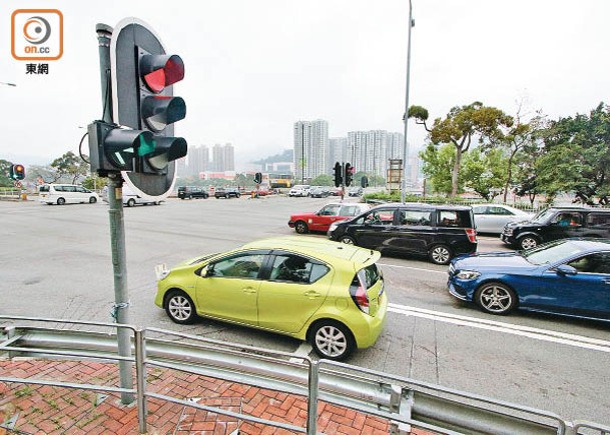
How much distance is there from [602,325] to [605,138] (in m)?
19.3

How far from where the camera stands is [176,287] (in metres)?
5.05

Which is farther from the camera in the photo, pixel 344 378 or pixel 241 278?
pixel 241 278

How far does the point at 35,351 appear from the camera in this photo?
10.6ft

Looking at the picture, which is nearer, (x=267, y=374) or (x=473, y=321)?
(x=267, y=374)

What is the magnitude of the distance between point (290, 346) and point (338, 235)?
22.0 ft

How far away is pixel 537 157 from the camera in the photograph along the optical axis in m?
22.4

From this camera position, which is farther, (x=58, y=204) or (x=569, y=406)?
(x=58, y=204)

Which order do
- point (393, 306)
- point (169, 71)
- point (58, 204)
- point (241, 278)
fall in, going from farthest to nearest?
1. point (58, 204)
2. point (393, 306)
3. point (241, 278)
4. point (169, 71)

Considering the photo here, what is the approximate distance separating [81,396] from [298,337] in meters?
2.36

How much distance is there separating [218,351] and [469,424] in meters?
2.17

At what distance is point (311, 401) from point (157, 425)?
1418mm

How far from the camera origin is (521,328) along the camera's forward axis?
5184mm

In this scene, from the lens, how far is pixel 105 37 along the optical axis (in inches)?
87.8

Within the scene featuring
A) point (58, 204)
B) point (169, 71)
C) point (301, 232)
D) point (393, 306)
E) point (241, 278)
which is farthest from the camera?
point (58, 204)

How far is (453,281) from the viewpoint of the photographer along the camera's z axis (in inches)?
244

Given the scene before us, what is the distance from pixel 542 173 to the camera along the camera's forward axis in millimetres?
19625

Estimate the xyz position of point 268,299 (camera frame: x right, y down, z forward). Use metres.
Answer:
(-0.48, 1.09, 4.39)

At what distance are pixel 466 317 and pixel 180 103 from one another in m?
5.45

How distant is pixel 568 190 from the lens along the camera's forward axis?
18.6 m

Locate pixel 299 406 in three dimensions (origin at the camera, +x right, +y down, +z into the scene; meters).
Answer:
(-0.05, 1.81, 3.15)

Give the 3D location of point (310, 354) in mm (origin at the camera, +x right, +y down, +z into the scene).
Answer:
(65, 1781, 4281)

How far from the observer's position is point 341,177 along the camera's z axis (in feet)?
55.8
